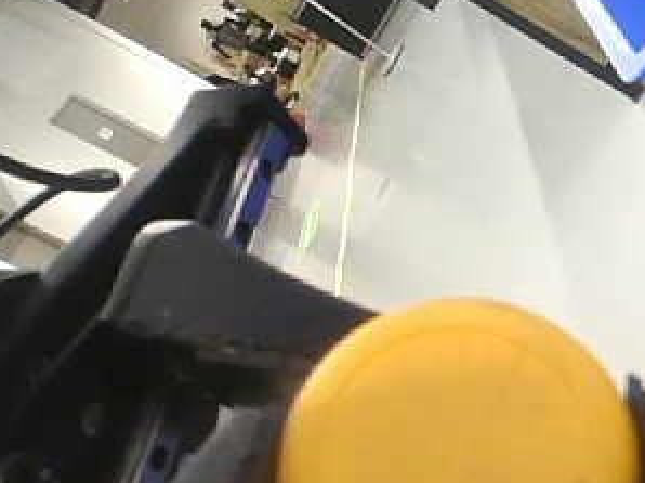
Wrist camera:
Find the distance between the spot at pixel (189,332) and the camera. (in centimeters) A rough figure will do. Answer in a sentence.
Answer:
The spot at pixel (189,332) is at a depth of 17 centimetres.
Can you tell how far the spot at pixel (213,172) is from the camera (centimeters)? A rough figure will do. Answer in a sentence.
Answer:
The camera's distance to the spot at pixel (213,172) comes out to 19 centimetres.
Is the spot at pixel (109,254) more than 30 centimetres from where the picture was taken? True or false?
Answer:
False.
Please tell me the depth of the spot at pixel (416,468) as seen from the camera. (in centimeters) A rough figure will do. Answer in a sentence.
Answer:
The picture puts the spot at pixel (416,468) at a depth of 10 centimetres.
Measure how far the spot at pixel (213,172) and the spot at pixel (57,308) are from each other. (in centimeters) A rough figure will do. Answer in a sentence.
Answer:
The spot at pixel (57,308) lies at a distance from the spot at pixel (213,172) of about 3 centimetres.
